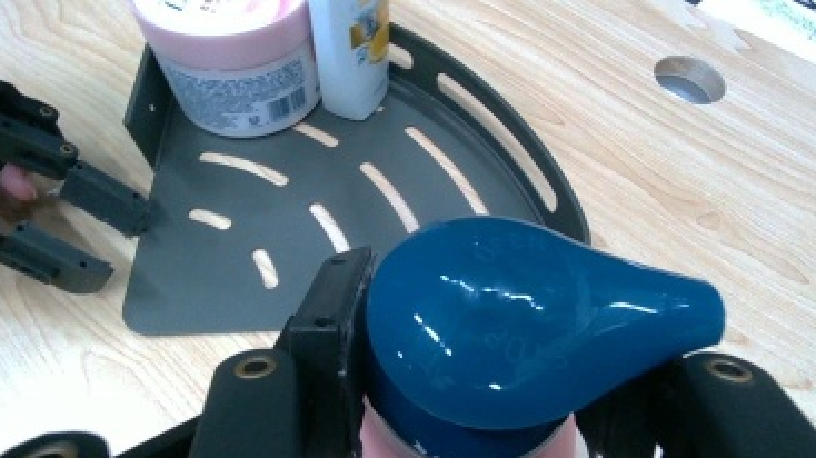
<question>What's the physical length of the glossy blue teardrop-shaped cap?
A. 5 centimeters B. 2 centimeters C. 11 centimeters D. 1 centimeter</question>
<answer>A. 5 centimeters</answer>
<question>Set the gripper width for the glossy blue teardrop-shaped cap: how wide is it?
A. 2 centimeters B. 5 centimeters C. 3 centimeters</question>
<answer>C. 3 centimeters</answer>
<question>camera to the glossy blue teardrop-shaped cap distance pls
A. 7 centimeters B. 12 centimeters</question>
<answer>A. 7 centimeters</answer>
